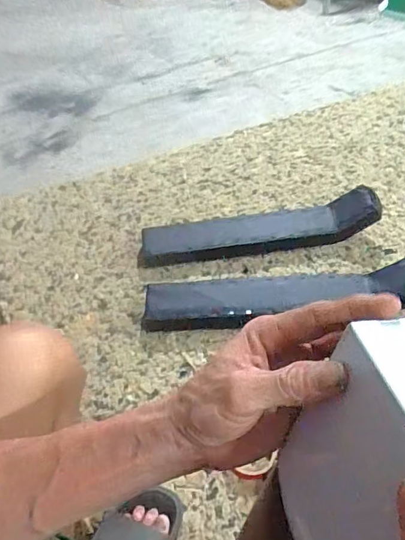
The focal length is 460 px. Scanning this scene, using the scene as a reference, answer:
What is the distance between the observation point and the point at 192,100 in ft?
6.37

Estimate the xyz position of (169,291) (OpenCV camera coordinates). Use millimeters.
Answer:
(-66, 45, 987)

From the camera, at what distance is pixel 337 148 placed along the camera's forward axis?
58.58 inches

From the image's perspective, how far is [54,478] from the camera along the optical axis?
12.17 inches

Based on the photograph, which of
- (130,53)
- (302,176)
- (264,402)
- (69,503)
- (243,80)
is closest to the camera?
(264,402)

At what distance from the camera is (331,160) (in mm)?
1439

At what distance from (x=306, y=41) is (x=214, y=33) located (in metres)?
0.49

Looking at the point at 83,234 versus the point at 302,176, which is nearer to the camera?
the point at 83,234

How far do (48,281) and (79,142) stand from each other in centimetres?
74.4

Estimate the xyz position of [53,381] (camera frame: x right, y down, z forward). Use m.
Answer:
(-0.139, 0.107, 0.460)

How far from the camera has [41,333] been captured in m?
0.47

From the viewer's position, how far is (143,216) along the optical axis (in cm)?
128.5

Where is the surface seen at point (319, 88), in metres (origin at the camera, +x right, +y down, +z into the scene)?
(0.534, -0.823, 2.015)

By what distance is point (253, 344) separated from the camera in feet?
0.91

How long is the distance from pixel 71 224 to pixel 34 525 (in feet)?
3.37

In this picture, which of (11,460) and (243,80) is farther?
(243,80)

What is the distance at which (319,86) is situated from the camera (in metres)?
2.02

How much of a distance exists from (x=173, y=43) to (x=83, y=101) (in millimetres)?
733

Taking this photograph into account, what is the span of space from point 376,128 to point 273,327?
154.3 centimetres

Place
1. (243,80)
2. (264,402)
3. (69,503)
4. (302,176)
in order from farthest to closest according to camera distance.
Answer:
(243,80), (302,176), (69,503), (264,402)

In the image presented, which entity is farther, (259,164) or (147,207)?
(259,164)

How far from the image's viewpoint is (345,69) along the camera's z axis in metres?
2.08

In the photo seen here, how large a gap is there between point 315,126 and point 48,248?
38.86 inches
